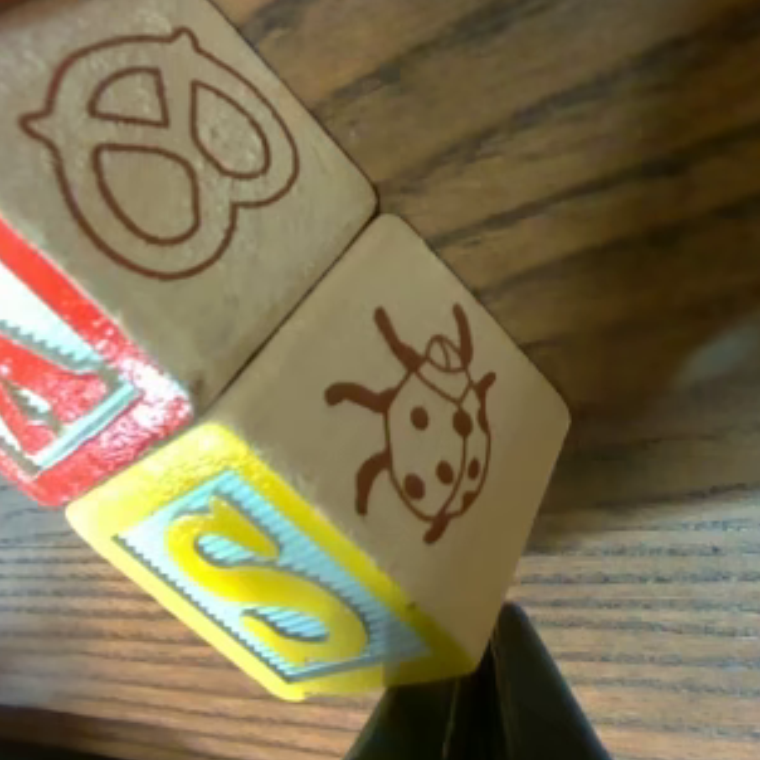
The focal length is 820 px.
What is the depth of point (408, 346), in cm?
7.4
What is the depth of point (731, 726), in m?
0.113
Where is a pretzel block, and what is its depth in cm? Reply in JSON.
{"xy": [81, 200], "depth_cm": 5.8}
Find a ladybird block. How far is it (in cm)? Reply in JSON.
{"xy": [320, 524], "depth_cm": 6.3}
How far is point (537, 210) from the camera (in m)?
0.074
